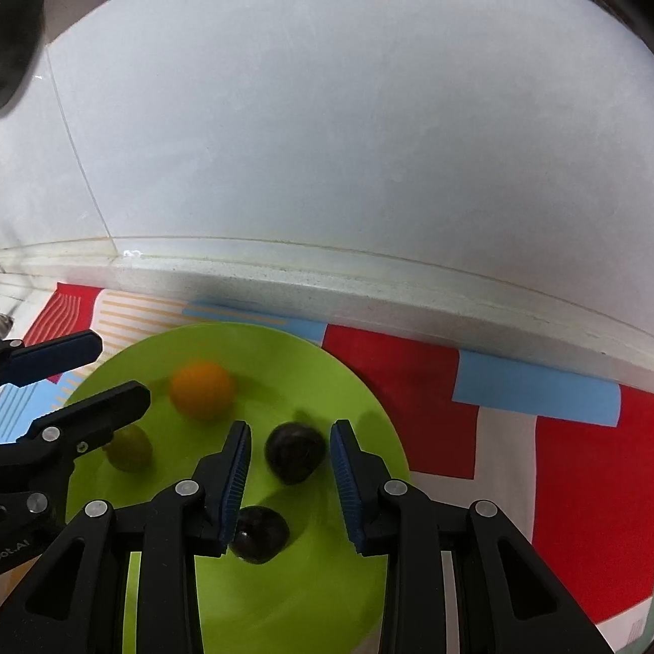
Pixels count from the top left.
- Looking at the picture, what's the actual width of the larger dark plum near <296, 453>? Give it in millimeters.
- About 29 mm.
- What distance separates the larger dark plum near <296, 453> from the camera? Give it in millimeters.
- About 132 mm.
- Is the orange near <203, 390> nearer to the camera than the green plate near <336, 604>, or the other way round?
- The green plate.
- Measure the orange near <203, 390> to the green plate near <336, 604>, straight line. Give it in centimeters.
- About 12.6 cm.
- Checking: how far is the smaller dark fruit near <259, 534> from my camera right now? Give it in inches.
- About 4.4 in.
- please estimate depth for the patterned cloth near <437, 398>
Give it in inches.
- About 6.6 in.
